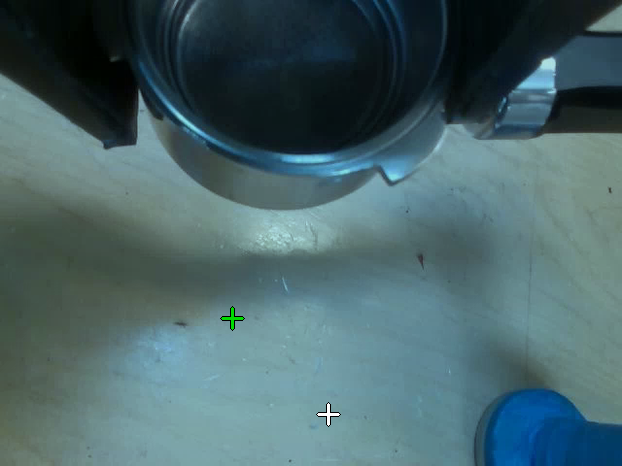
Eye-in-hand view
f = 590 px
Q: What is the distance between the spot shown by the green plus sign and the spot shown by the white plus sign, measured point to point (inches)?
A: 1.9 inches
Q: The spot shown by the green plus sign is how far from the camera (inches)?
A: 8.5 inches
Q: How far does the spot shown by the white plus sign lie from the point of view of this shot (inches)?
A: 8.6 inches
